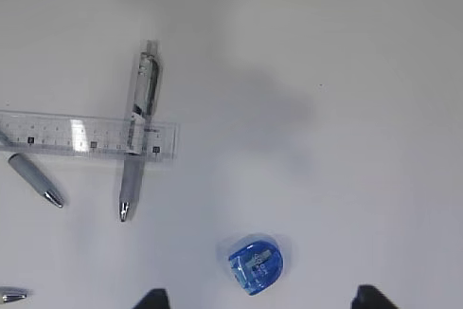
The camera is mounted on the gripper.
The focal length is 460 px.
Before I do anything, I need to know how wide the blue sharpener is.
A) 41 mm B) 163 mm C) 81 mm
A
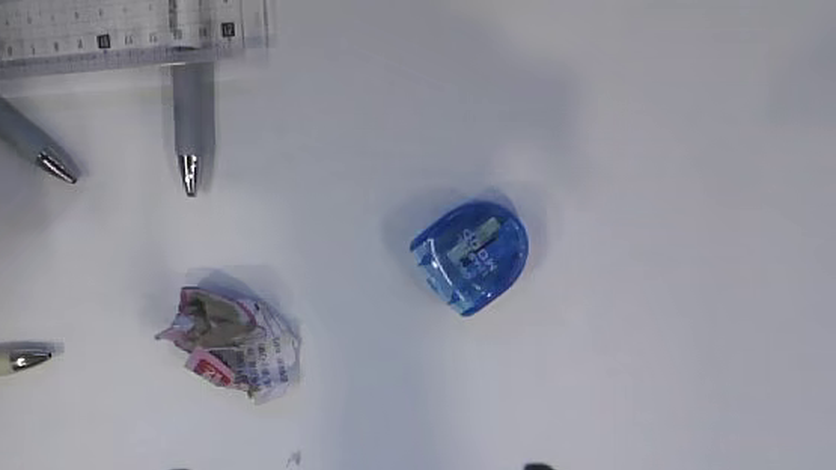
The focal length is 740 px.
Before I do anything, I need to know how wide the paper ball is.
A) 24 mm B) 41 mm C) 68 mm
B
